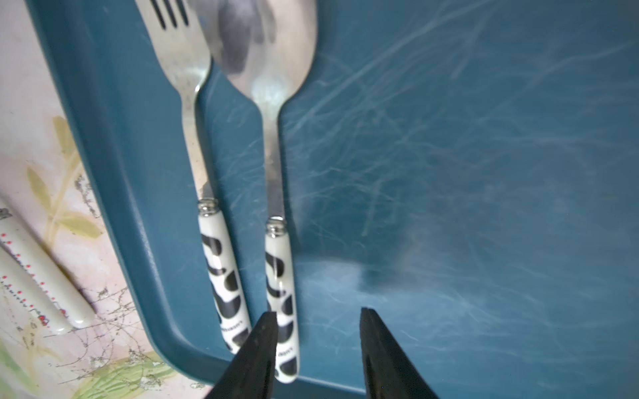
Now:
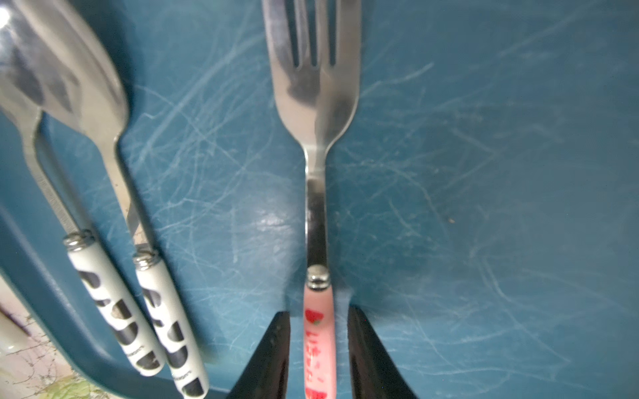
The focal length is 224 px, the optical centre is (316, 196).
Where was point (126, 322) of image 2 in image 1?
[232, 295]
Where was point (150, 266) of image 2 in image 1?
[278, 235]
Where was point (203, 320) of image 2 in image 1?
[306, 297]
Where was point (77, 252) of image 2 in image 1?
[206, 218]
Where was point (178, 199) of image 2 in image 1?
[324, 168]
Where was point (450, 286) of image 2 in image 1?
[585, 266]
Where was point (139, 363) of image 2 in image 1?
[234, 339]
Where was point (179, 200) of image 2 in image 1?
[325, 169]
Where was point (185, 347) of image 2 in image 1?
[292, 322]
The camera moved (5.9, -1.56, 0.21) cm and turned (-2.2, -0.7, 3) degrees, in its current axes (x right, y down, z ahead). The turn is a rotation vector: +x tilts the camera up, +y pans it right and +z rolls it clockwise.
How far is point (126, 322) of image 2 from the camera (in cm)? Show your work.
Match in image 1: (232, 295)
Lens distortion: small, but non-square pixels can throw off triangulation
Depth ≈ 11.5 cm
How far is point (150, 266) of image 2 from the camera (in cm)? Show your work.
Match in image 1: (278, 235)
Lens distortion: small
Corrected for the turn = (278, 235) rotated by (2.2, 0.7, -3) degrees = (283, 228)
Parallax in x = 283 - 150 = 133 px
Pixels from centre = 283 - 316 = -33 px
Depth = (focal length × move right - pixels from centre × move ahead) / parallax = (224 × 5.9 - (-33) × 0.21) / 133 = (1321.6 - (-6.93)) / 133 = 1328.53 / 133 = 10.0 cm
